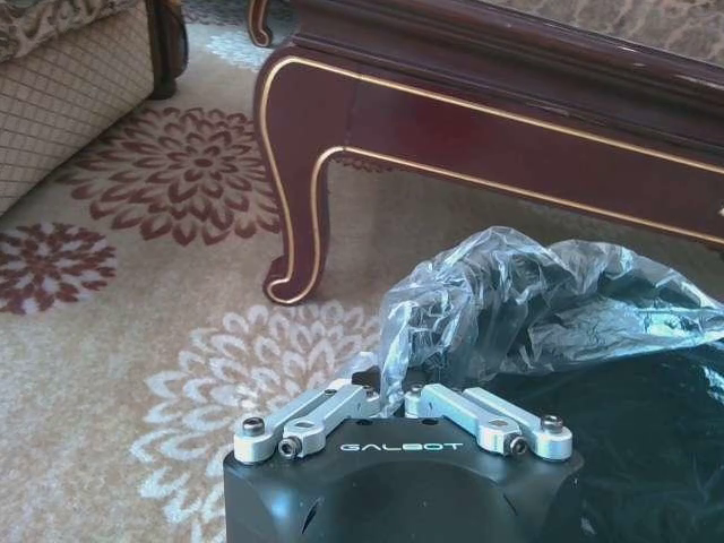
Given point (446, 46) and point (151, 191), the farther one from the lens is point (151, 191).
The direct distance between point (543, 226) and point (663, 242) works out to 39 centimetres.
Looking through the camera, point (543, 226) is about 113 centimetres away.
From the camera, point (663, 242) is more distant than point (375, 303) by 41 centimetres.
